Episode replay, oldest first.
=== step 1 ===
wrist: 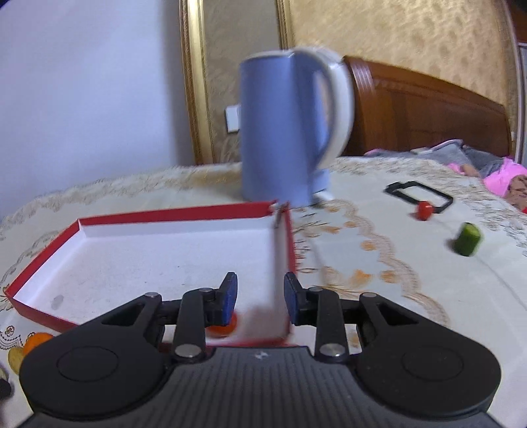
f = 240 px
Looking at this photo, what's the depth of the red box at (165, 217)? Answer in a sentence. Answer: It's 30.2 cm away.
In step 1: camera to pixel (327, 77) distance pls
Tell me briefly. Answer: About 24.6 cm from the camera.
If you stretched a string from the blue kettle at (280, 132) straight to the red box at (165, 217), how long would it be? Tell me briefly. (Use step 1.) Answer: Roughly 18.8 cm.
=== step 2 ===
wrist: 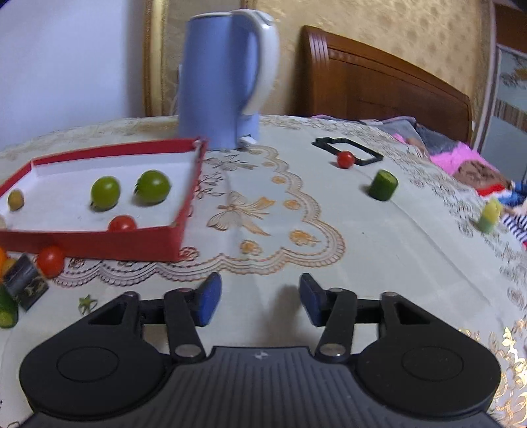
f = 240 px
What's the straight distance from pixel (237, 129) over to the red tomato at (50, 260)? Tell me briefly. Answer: Estimated: 31.4 cm.
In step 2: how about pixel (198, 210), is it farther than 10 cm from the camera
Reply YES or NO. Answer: YES
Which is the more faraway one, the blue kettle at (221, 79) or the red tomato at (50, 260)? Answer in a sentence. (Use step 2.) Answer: The blue kettle, it's more distant.
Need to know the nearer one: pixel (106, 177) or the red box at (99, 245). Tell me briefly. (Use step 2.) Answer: The red box at (99, 245), I think.
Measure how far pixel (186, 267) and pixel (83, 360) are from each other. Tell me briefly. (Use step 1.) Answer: About 20.8 cm.
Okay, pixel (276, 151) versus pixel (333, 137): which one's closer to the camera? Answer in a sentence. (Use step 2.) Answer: It looks like pixel (276, 151) is nearer.
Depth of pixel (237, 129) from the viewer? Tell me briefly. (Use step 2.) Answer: Roughly 36.6 cm from the viewpoint.
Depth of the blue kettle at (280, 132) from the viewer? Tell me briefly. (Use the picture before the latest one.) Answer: Looks like 31.4 cm.
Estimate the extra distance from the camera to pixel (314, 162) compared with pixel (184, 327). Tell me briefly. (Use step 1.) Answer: 25.8 cm, approximately.
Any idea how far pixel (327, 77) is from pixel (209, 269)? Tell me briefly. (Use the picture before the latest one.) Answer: Just about 25.3 cm.
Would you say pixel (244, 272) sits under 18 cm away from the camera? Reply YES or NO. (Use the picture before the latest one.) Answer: NO
